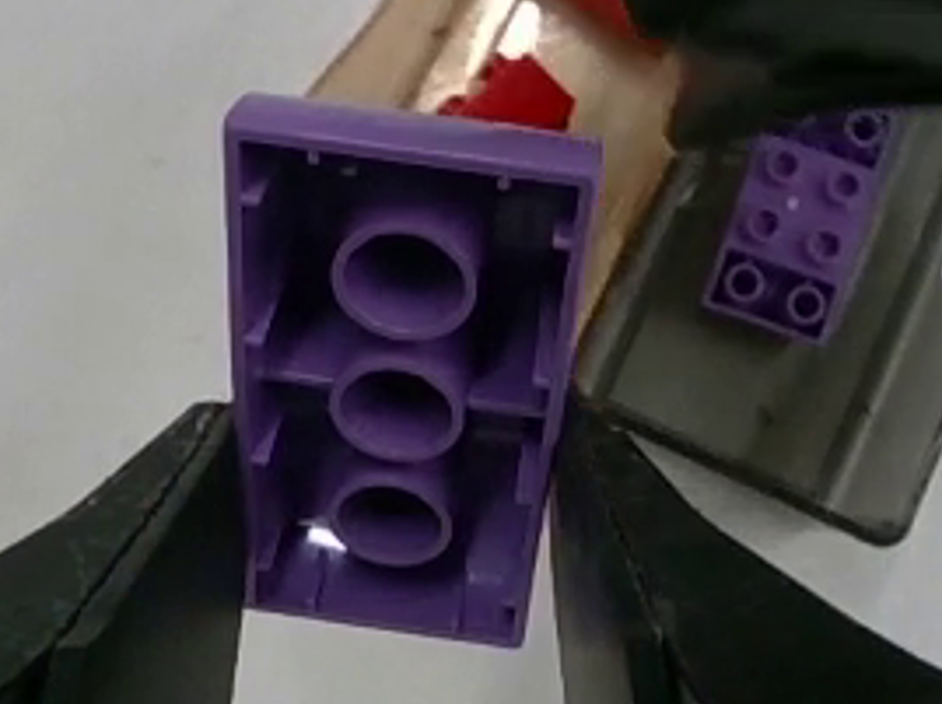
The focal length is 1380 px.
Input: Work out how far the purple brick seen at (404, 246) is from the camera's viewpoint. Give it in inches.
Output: The purple brick seen at (404, 246) sits about 5.1 inches away.
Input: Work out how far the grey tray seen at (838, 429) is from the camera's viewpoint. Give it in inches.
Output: The grey tray seen at (838, 429) sits about 13.9 inches away.
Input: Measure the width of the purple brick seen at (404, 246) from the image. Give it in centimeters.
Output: My estimate is 3.1 centimeters.
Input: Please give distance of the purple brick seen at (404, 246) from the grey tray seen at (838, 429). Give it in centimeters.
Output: Approximately 25.2 centimeters.
